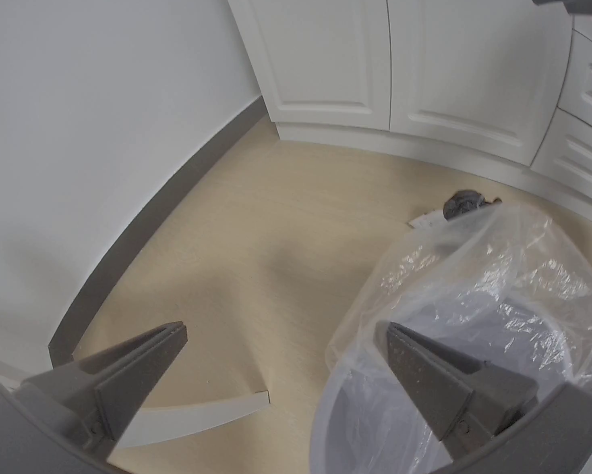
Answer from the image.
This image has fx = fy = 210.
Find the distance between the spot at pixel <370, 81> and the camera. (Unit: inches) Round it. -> 16 in
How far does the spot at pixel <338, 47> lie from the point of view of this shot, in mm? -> 373 mm
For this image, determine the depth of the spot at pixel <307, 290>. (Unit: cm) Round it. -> 42 cm
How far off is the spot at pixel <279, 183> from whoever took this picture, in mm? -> 608 mm
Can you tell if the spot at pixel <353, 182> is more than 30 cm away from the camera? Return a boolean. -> true
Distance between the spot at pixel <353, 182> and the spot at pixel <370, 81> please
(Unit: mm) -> 266 mm
